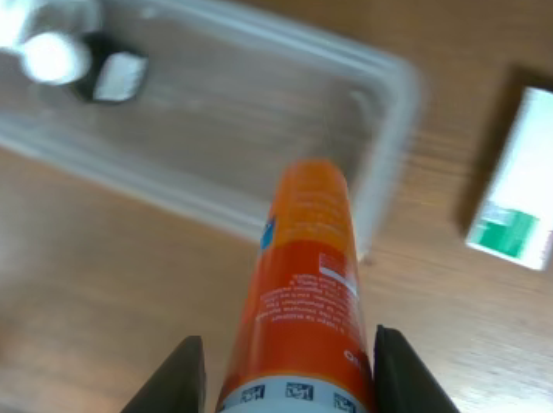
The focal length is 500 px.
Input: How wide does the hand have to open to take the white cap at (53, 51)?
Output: Approximately 0.041 metres
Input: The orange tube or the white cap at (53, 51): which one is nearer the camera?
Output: The orange tube
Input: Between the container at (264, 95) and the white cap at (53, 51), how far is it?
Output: Approximately 0.164 metres
